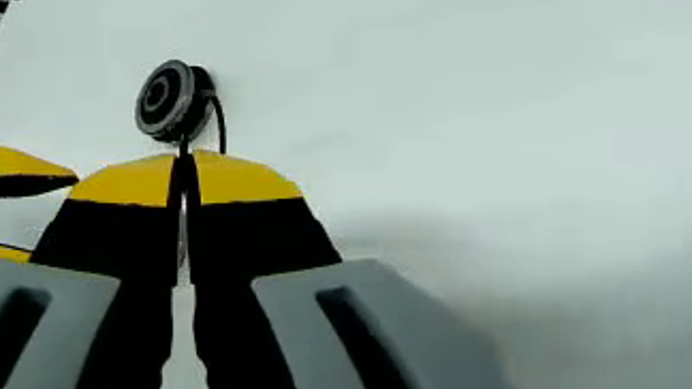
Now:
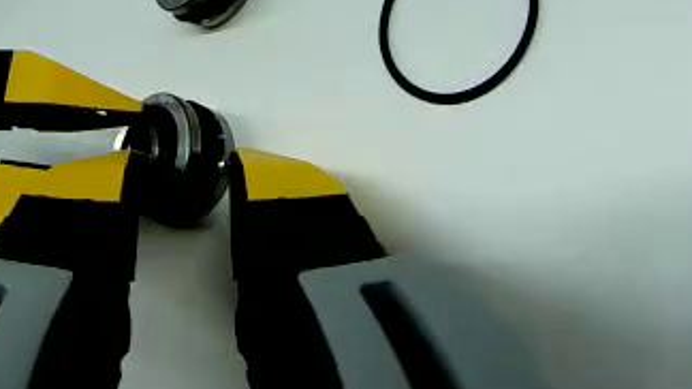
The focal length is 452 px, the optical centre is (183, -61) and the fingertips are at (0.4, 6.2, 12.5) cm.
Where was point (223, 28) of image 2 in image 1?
[189, 143]
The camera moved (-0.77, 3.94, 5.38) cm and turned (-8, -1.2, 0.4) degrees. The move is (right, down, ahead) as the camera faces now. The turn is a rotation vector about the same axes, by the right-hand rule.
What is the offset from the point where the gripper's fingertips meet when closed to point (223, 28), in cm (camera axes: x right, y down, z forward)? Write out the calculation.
In image 1: (189, 143)
Lens distortion: too large to triangulate
Depth: about 16.4 cm
Right of the camera = (x - centre x) * depth / focal length = (223 - 183) * 16.4 / 452 = 1.5 cm
Down from the camera = (y - centre y) * depth / focal length = (28 - (-61)) * 16.4 / 452 = 3.2 cm
From the fingertips = (right, down, depth) - fingertips = (1.5, 3.2, 16.4) - (0.4, 6.2, 12.5) = (1.1, -3.0, 3.9) cm
Between the fingers? no
